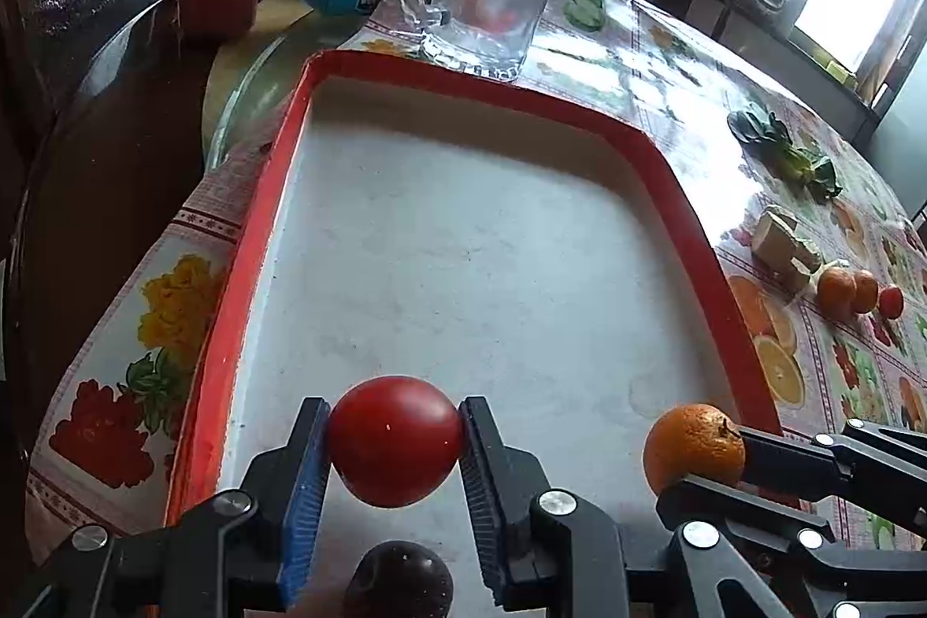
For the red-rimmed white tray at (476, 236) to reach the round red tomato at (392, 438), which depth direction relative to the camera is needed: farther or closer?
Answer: Closer.
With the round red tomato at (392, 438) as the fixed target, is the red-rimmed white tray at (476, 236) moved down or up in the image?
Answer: Down.
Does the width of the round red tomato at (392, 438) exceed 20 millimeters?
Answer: Yes.
